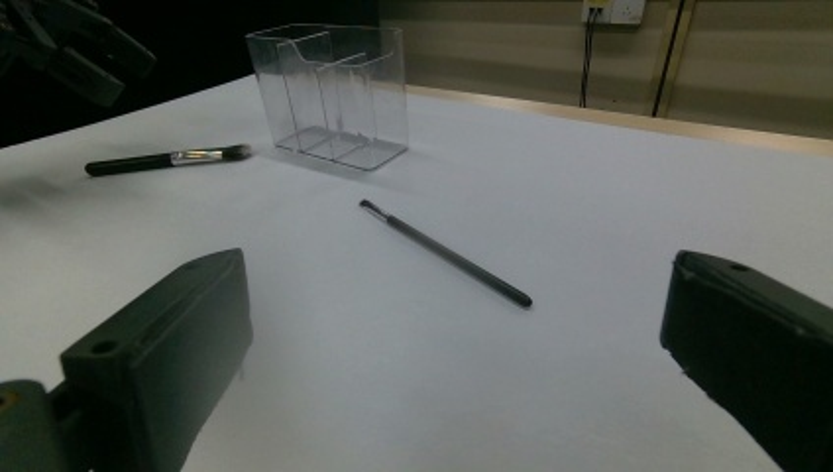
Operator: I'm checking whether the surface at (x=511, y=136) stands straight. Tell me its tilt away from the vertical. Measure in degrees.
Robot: 90
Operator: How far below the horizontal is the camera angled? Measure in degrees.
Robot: 35
